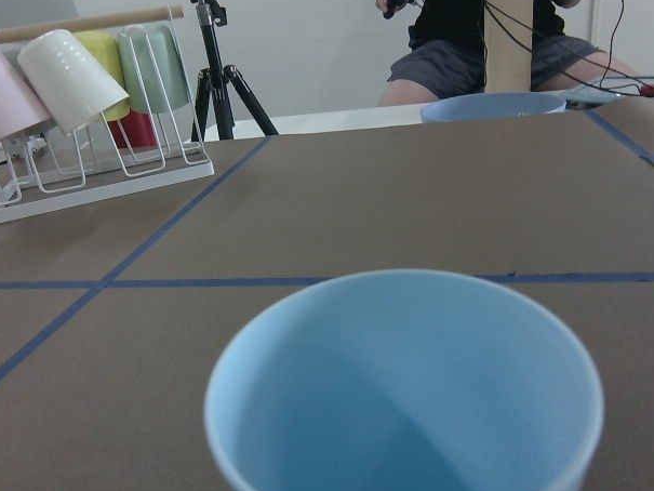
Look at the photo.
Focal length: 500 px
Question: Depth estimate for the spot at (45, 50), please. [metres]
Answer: Looks like 0.465 metres.

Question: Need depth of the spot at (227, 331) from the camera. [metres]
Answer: Roughly 0.265 metres.

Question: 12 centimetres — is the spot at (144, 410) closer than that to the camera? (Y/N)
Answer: N

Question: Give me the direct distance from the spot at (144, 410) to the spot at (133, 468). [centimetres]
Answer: Best guess: 3.1 centimetres.

